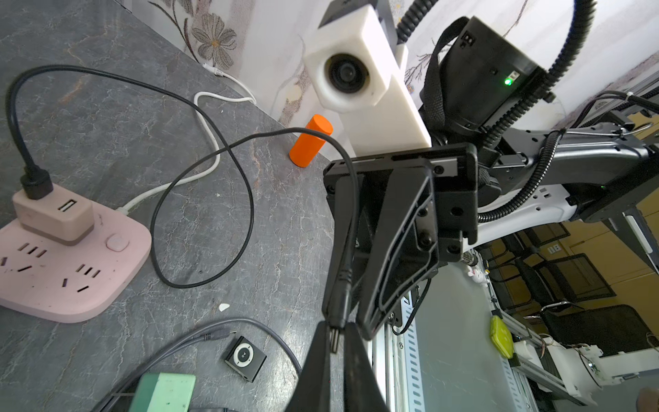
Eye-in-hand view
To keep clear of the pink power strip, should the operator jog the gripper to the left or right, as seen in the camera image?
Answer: right
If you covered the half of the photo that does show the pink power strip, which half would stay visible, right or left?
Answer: right
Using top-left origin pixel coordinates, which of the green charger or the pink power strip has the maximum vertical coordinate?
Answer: the green charger
